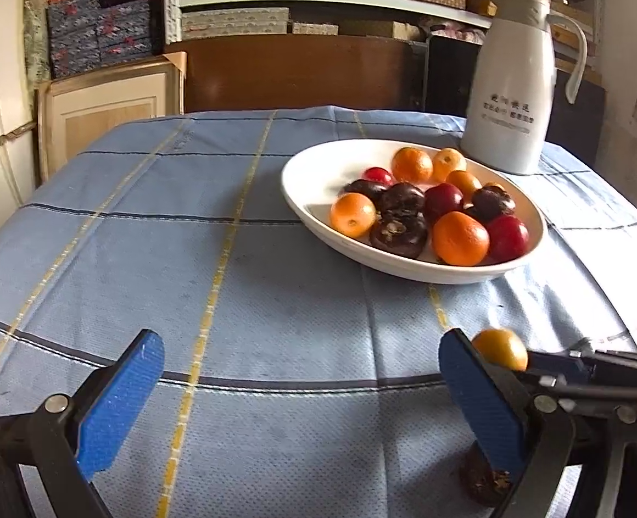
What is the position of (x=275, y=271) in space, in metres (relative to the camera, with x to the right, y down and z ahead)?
(-0.032, 0.009, 0.251)

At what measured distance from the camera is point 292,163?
31.8 centimetres

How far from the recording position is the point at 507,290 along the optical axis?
24.3 cm

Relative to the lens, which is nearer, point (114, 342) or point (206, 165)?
point (114, 342)

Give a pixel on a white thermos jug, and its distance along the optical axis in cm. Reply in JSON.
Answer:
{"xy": [509, 81], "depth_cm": 38.0}

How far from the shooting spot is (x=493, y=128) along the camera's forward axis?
430mm

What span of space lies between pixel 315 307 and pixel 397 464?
11.5cm

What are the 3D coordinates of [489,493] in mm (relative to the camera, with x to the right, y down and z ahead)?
(83, 113, 118)

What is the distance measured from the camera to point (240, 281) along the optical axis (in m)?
0.24

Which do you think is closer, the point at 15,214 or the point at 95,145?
the point at 15,214

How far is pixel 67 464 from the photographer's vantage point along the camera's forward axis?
0.143 feet

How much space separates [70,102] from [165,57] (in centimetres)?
42.7

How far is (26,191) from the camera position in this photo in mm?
972

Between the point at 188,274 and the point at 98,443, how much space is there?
0.19 m

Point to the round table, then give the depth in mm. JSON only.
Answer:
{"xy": [141, 262], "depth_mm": 247}

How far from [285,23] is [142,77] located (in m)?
0.55

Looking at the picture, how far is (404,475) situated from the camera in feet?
0.45

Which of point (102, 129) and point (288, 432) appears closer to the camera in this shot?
point (288, 432)

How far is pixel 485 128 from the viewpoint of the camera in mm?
441
